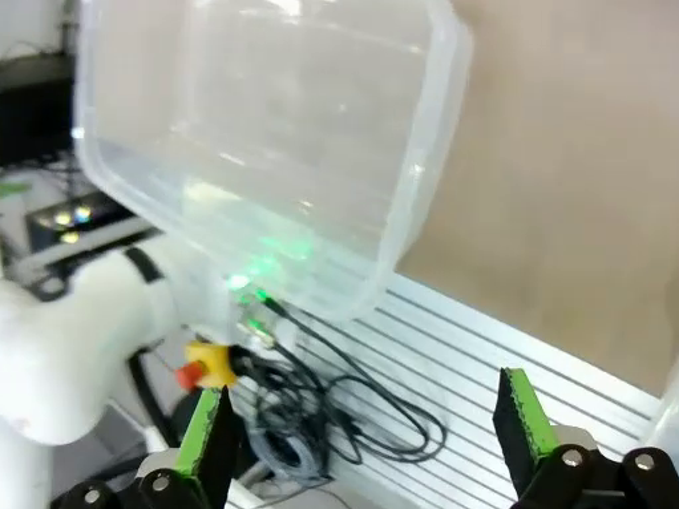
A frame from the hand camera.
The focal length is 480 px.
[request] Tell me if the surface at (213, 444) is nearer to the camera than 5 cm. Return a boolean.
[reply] False
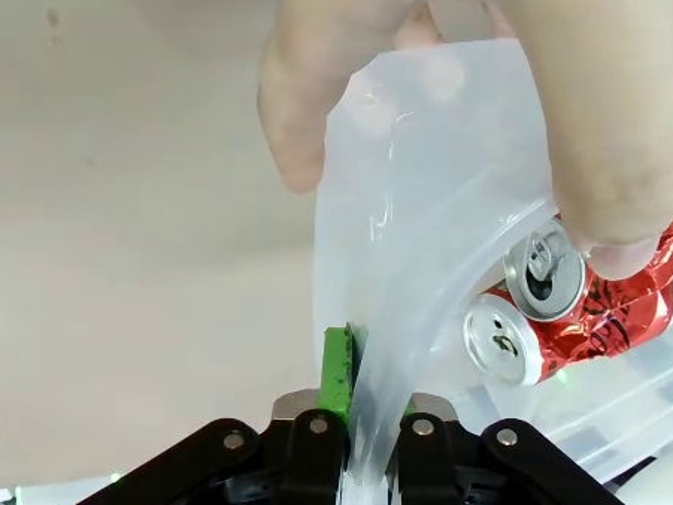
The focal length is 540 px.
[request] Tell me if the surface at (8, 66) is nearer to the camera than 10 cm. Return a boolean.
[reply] False
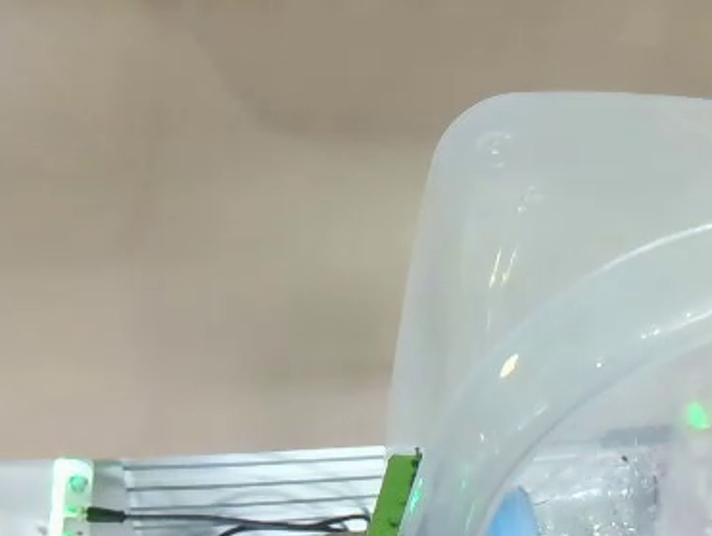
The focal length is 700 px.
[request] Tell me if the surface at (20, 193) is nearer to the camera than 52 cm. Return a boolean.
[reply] True
